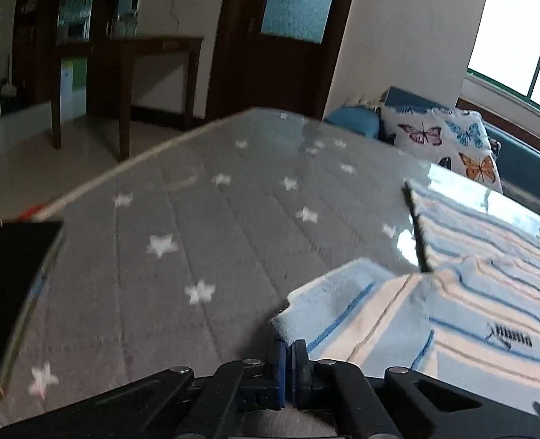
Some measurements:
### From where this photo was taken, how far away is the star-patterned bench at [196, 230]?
Around 283 millimeters

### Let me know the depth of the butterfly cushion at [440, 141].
Around 1439 millimeters

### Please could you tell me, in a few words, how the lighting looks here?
Dim indoors, with a bright, overexposed window.

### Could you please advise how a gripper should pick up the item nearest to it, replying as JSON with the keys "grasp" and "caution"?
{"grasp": "pinch a raised fold of the fabric and lift slowly", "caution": "avoid also pinching the patterned covering underneath"}

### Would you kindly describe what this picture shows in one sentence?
A dark gripper is at a crumpled blue-and-white striped cloth on a grey surface patterned with white stars, with a butterfly-print cushion near a bright window behind it.

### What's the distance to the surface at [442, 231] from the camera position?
Around 355 millimeters

